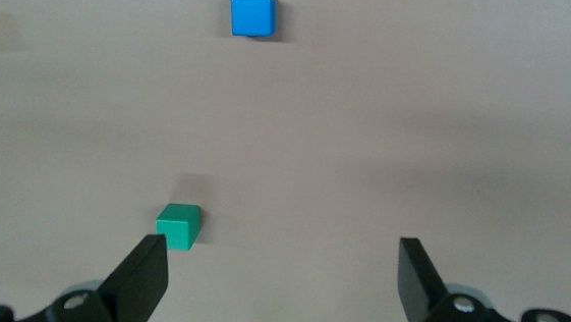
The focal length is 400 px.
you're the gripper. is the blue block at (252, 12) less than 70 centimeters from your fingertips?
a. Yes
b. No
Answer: a
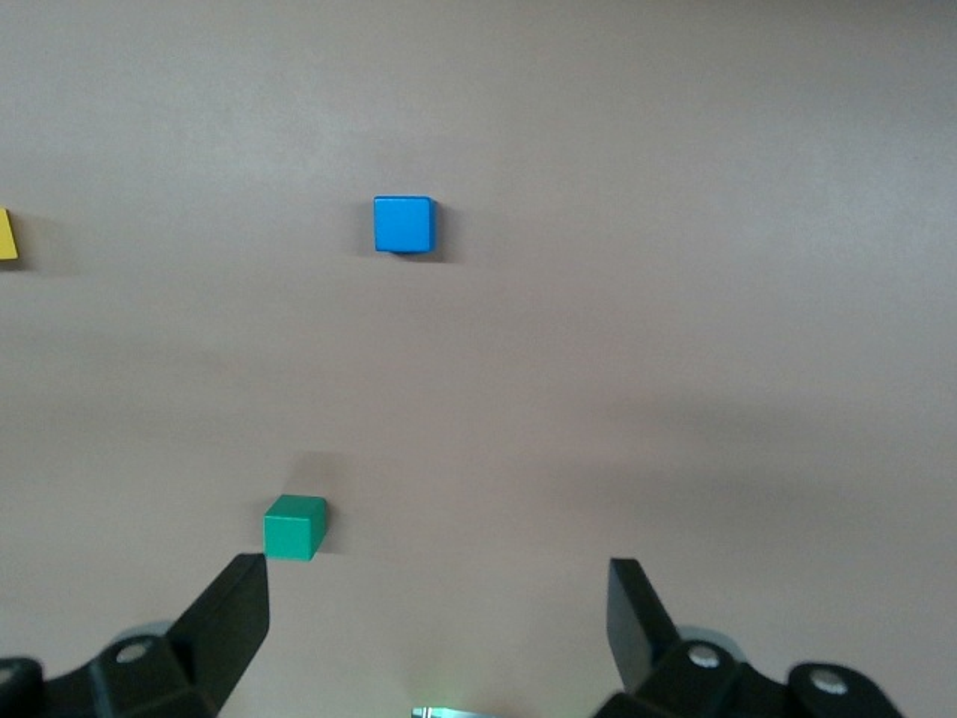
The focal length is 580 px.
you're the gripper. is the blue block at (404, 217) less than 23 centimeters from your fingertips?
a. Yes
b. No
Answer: b
